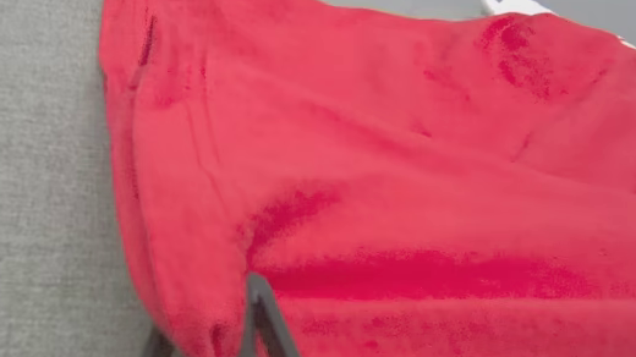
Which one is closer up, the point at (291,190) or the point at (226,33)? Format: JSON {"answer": "point at (291,190)"}
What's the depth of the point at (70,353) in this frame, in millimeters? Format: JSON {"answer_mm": 116}
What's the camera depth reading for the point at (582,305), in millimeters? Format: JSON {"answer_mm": 155}
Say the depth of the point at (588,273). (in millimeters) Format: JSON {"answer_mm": 176}
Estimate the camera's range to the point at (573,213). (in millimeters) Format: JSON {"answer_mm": 195}
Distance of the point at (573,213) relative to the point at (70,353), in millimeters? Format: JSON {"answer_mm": 153}
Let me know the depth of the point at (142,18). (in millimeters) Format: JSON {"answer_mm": 219}
